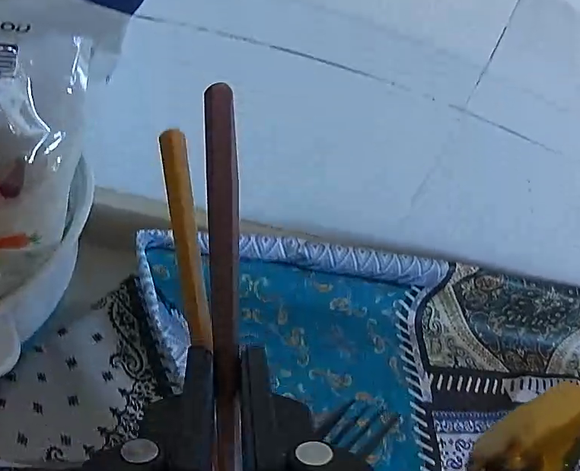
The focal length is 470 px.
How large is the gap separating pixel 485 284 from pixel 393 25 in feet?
0.71

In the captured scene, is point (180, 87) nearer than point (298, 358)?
Yes

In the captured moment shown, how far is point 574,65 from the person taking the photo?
250 mm

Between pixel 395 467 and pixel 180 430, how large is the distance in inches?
9.48

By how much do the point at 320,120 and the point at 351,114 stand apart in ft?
0.06

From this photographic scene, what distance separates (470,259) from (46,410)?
0.32 meters

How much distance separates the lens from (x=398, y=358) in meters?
0.34

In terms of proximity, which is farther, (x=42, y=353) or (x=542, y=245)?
(x=542, y=245)

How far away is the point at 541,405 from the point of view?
0.420 ft

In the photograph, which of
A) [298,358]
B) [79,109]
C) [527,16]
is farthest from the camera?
[298,358]

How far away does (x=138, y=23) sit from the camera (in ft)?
0.76

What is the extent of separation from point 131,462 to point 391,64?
246 millimetres

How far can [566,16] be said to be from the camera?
22.8 centimetres

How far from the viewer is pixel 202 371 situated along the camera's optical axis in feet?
0.34

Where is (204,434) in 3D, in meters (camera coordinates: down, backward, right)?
(0.038, -0.083, -0.016)

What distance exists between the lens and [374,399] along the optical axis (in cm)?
30.9

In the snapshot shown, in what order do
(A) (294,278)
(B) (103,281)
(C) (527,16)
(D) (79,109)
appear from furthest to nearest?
(A) (294,278), (B) (103,281), (C) (527,16), (D) (79,109)

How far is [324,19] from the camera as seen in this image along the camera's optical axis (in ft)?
0.78

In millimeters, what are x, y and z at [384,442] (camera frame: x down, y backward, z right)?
(137, -287, 66)

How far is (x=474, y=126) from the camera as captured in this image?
0.28m

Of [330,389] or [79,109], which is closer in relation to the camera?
[79,109]

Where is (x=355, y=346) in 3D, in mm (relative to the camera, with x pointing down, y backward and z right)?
(82, -338, 49)

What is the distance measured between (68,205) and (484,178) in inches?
10.52
